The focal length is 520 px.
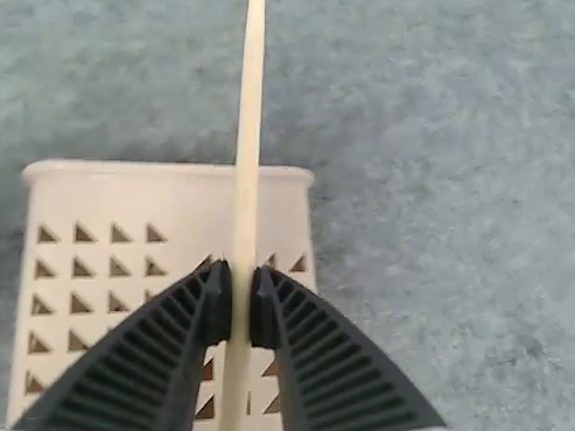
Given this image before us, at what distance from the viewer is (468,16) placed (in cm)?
41.7

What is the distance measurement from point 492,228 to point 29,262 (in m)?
0.294

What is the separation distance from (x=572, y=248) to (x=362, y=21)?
22.6 cm

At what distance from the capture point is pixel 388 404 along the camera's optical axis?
0.296 ft

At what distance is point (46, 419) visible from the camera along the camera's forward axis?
3.19 inches

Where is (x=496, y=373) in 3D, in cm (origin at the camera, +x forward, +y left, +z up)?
(34.5, -13.4, -10.1)

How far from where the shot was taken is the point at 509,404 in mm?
341

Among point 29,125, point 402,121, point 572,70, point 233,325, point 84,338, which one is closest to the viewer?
point 233,325

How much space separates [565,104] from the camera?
1.369 feet

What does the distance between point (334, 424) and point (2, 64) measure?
0.319 meters

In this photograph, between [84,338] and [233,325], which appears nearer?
[233,325]

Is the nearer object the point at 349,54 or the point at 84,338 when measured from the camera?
the point at 84,338

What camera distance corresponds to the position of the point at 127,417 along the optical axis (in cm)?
8.5

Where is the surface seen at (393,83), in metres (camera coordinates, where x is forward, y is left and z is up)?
(0.382, -0.077, 0.097)

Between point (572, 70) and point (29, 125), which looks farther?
point (572, 70)

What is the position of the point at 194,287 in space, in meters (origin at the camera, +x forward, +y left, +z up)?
(0.128, 0.023, -0.017)

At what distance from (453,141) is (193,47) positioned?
19.6cm

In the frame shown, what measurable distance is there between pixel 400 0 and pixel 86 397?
39.3 centimetres

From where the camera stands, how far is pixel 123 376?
3.69 inches

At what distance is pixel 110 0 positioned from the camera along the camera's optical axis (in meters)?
0.346

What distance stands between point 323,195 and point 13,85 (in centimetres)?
20.3

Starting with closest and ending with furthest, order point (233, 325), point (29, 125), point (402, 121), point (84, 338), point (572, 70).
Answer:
point (233, 325) < point (84, 338) < point (29, 125) < point (402, 121) < point (572, 70)

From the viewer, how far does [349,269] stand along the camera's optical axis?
33.7 centimetres
